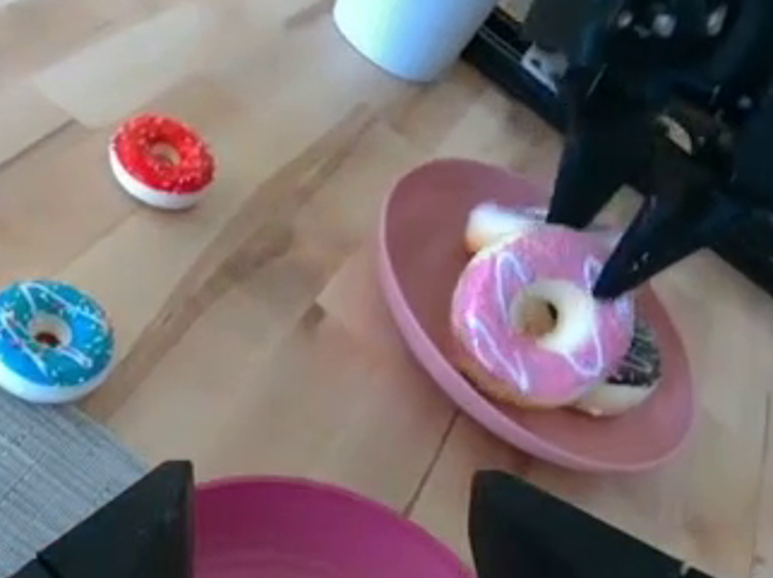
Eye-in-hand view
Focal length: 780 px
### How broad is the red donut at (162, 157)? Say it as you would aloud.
Five centimetres.

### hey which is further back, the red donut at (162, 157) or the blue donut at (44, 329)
The red donut.

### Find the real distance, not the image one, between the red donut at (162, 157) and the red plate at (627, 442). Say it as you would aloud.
Twenty-seven centimetres.

